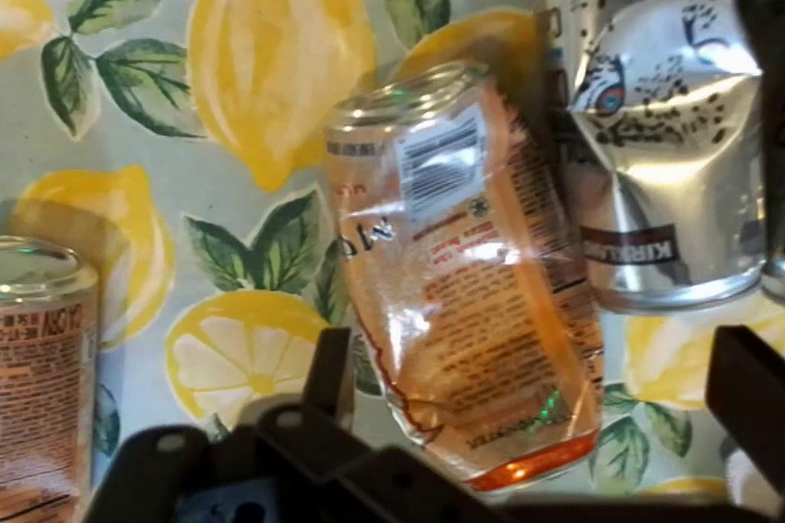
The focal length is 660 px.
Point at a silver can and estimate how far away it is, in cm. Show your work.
Pixel: (654, 81)
Edges: (552, 127), (757, 117)
Apparent size = sqrt((757 - 552)^2 + (127 - 117)^2) = 205 px
True size ≈ 5.8 cm
Distance = focal length * true size / apparent size = 660 * 5.8 / 205 = 18.7 cm
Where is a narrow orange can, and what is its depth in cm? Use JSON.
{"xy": [4, 287], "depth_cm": 22.3}
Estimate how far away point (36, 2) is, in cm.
24.2
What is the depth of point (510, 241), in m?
0.217
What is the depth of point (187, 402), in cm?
28.5
